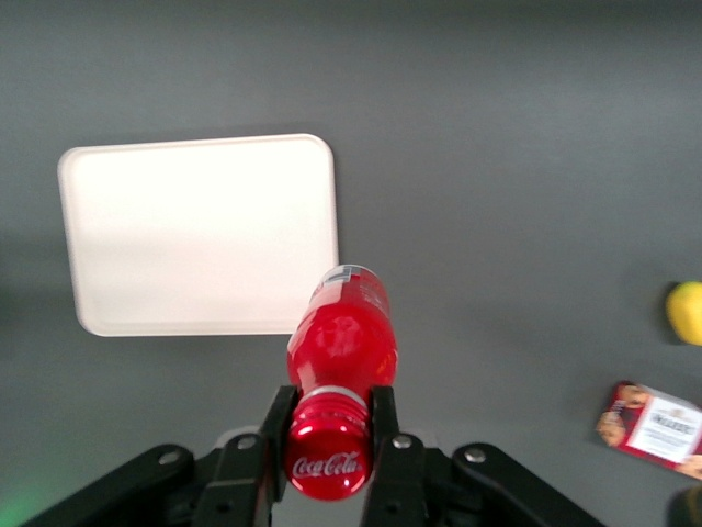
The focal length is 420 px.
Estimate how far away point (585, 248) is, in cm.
54.7
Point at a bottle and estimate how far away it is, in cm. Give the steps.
Pixel: (342, 348)
Endpoints: (292, 381), (391, 384)
Span in the image = sqrt((391 - 292)^2 + (384 - 381)^2) = 99 px
True span ≈ 3.9 cm
Depth = focal length * true span / span in the image = 420 * 3.9 / 99 = 16.5 cm
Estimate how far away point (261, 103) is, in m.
0.547
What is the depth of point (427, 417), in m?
0.591
